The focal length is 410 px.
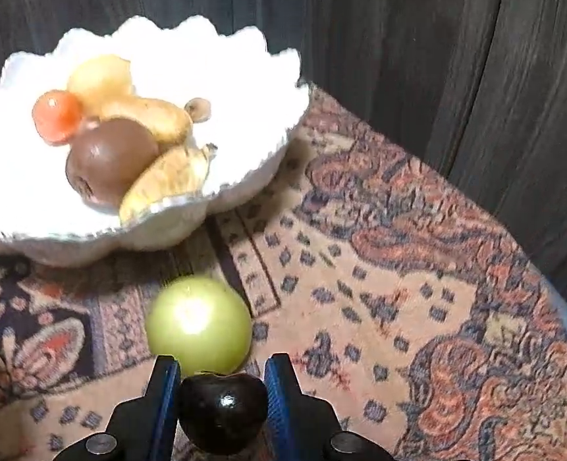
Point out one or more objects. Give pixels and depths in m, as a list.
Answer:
- green apple (199,326): 0.162 m
- dark plum (222,411): 0.103 m

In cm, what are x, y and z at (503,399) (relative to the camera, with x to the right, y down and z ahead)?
(11.9, 8.4, 17.8)

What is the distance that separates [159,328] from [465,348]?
15.7 cm

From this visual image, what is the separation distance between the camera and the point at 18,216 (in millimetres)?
235

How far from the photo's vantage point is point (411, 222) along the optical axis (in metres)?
0.26

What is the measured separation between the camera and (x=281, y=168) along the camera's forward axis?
28.4cm

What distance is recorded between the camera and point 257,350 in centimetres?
19.5

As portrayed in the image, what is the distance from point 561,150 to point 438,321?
0.574 feet

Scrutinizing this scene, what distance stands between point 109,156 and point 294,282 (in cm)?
12.9

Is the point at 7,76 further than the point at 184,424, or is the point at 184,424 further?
the point at 7,76

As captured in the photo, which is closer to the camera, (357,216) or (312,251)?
(312,251)

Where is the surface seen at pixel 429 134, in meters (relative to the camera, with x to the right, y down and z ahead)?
(0.145, -0.094, 0.373)

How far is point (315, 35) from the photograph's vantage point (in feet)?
1.54

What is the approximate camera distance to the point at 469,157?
13.53 inches

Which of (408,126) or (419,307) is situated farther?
(408,126)

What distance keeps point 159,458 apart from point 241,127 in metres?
0.26

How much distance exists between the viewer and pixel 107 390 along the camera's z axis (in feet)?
0.56

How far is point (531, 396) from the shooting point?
0.589ft
